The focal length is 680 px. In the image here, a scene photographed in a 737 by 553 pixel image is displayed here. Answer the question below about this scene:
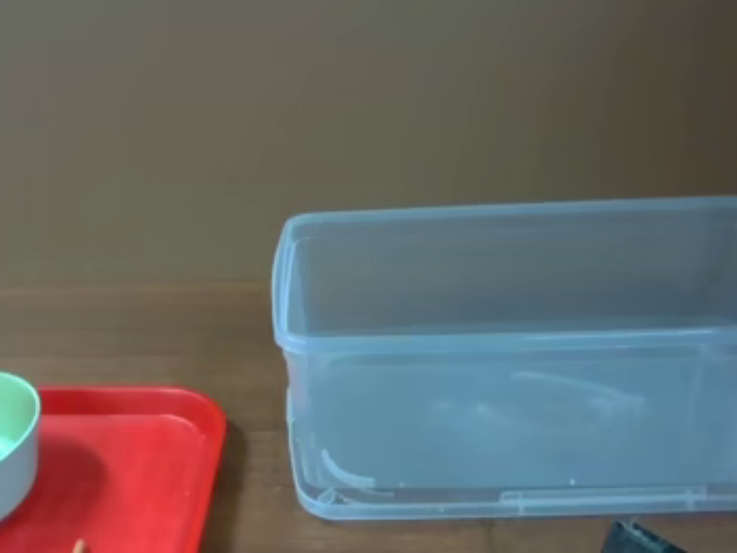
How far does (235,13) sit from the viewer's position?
532 millimetres

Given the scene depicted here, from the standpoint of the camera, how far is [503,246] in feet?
1.589

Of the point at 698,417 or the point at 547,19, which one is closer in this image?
the point at 698,417

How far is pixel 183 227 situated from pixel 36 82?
6.83 inches

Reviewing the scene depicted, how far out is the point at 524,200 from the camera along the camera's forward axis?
0.606m

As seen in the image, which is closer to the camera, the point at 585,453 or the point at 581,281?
the point at 585,453

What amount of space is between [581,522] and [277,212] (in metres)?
0.360

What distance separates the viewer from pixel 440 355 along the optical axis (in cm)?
31.2

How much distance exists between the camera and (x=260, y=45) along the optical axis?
54.3cm

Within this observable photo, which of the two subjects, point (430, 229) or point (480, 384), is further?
point (430, 229)

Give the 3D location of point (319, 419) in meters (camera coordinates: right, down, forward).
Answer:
(-0.025, 0.071, 0.333)

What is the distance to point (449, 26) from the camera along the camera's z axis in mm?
545

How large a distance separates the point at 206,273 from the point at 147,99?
0.165 m

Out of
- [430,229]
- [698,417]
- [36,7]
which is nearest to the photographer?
[698,417]

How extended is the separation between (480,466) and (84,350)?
0.319 meters

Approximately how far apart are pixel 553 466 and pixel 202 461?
192 mm

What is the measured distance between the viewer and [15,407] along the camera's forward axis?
0.370 m

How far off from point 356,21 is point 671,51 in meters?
0.240

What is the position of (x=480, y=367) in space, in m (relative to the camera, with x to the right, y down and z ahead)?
(0.050, 0.042, 0.318)

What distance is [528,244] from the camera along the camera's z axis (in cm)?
48.5

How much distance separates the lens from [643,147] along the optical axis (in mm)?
591

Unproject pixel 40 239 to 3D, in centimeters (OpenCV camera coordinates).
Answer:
(-30.8, -3.5, 60.4)

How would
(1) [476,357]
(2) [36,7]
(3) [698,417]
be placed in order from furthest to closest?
(2) [36,7] > (3) [698,417] > (1) [476,357]
